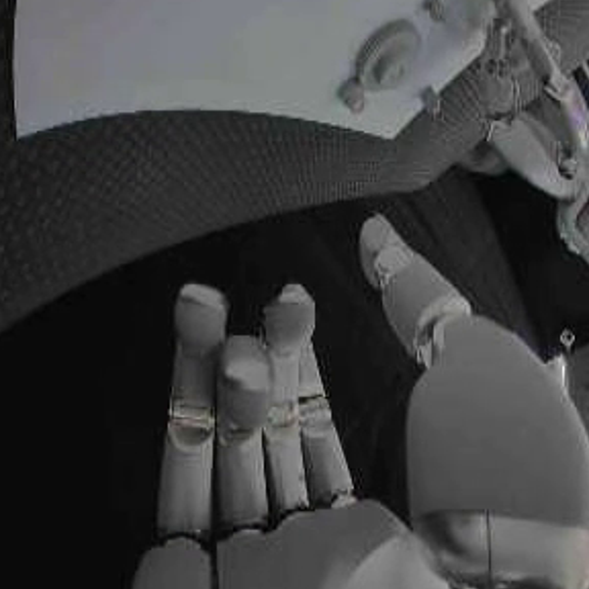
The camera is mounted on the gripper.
[request] which one is more distant pixel (x=127, y=205) or pixel (x=207, y=183)
Answer in a sentence.
[reply] Pixel (x=207, y=183) sits farther back.
[request] Estimate how far from the lens pixel (x=360, y=152) is. Measure in metres. Tell me briefly.
[reply] 0.357 m from the camera.
[request] Which is closer: pixel (x=240, y=201), pixel (x=313, y=64)? Answer in a sentence.
[reply] Pixel (x=313, y=64) is closer to the camera.
[request] Estimate the distance between the camera and pixel (x=422, y=170). Measure in metres. Tell me briefly.
[reply] Approximately 0.601 m.
